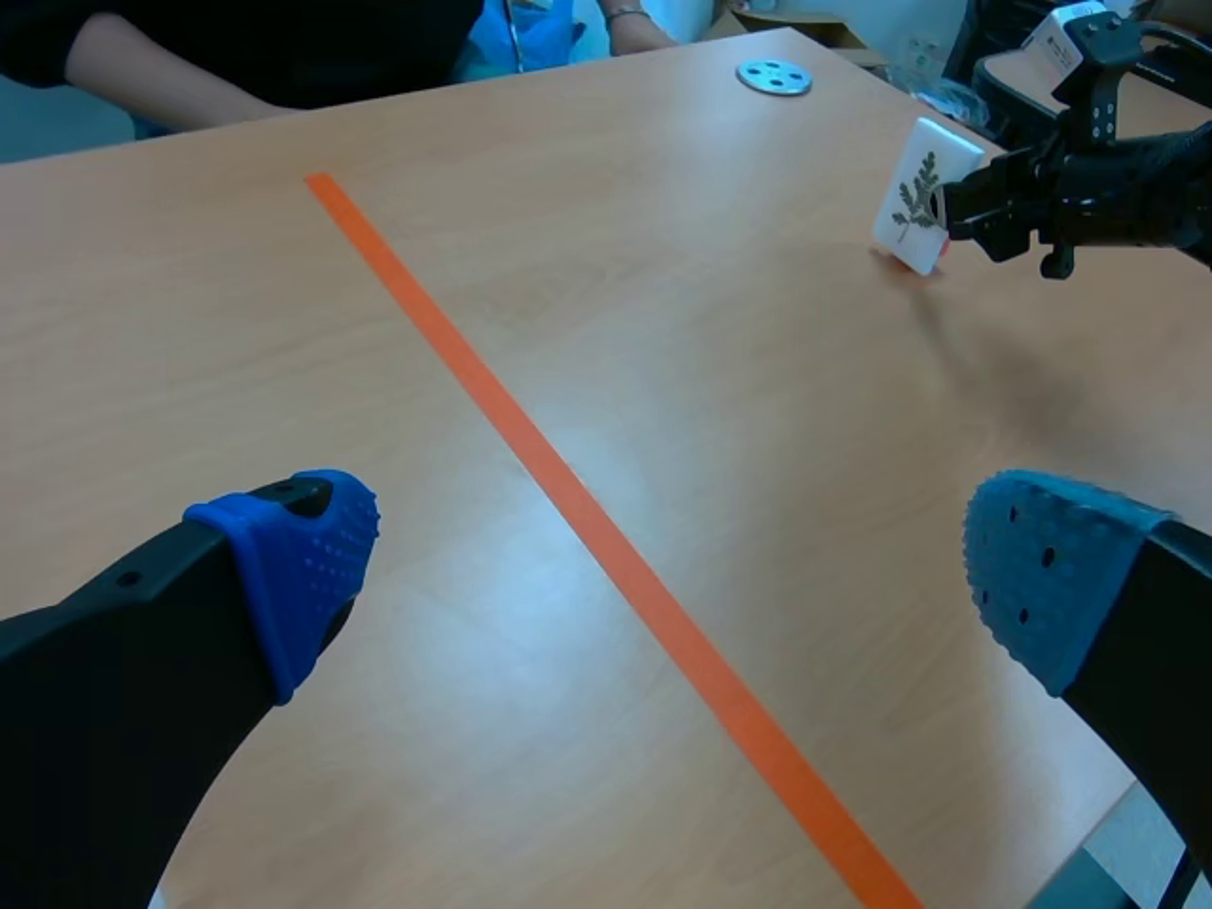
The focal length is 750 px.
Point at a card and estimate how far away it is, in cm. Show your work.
Pixel: (936, 160)
Edge pixels: (898, 256), (953, 133)
Size in the image = √((953 - 898)² + (256 - 133)²) = 135 px
Physical size ≈ 9.0 cm
Distance from the camera = focal length · physical size / size in the image = 750 · 9.0 / 135 = 50.0 cm
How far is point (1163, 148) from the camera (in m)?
0.36
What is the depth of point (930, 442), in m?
0.45
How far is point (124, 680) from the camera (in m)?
0.07
